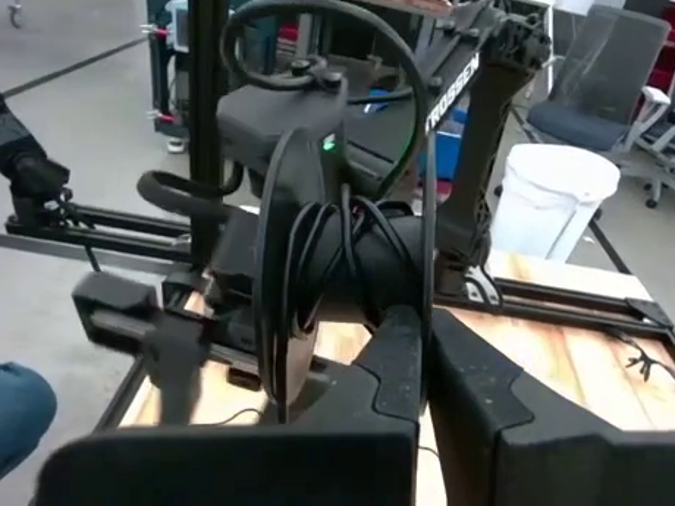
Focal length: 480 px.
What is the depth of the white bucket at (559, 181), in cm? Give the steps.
Physical size ≈ 36.2 cm
Edges: (504, 191), (594, 212)
Size in the image = √((594 − 504)² + (212 − 191)²) = 92 px
Distance from the camera = focal length × physical size ÷ size in the image = 480 × 36.2 ÷ 92 = 188.9 cm
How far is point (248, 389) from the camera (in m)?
0.52
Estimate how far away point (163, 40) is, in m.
2.26
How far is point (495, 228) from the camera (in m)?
2.02
